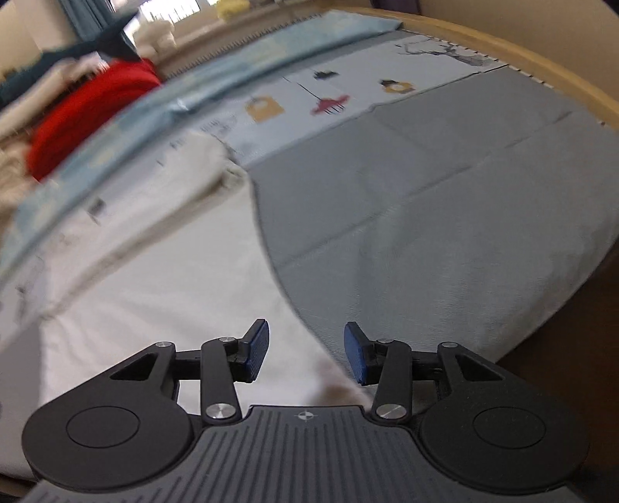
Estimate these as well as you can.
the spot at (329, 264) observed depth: 27.4 centimetres.
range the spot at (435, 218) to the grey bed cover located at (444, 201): 2.6 centimetres.
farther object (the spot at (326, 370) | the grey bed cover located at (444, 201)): The grey bed cover located at (444, 201).
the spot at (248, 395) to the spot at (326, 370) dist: 6.9 centimetres.
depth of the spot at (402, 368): 7.6 centimetres.
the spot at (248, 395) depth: 22.0 centimetres.
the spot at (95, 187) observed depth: 63.5 centimetres.
